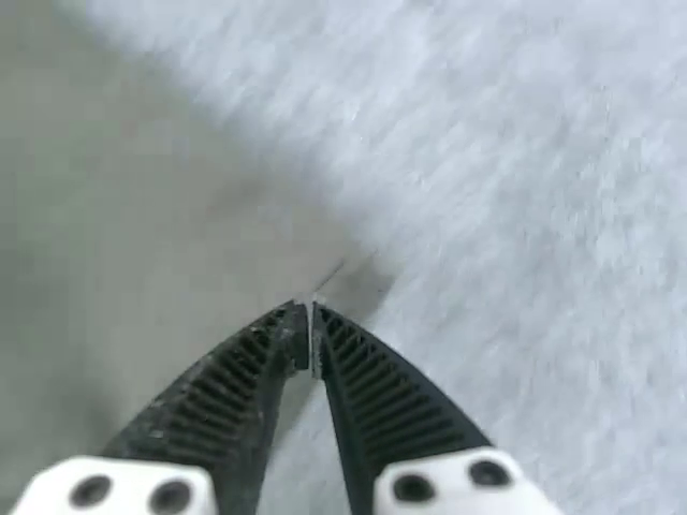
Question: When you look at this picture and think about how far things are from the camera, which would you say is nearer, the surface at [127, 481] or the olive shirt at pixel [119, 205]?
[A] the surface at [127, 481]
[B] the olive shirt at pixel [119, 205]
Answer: A

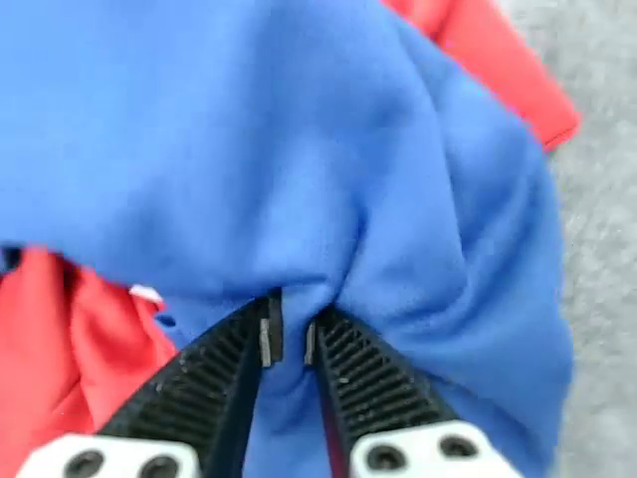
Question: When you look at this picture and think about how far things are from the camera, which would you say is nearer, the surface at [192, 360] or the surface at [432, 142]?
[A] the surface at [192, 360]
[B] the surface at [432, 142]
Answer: A

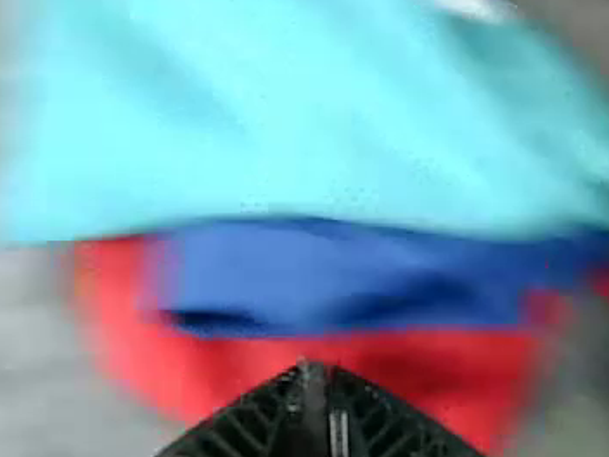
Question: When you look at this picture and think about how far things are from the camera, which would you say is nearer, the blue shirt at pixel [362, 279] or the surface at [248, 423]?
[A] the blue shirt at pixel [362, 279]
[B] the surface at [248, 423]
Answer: B

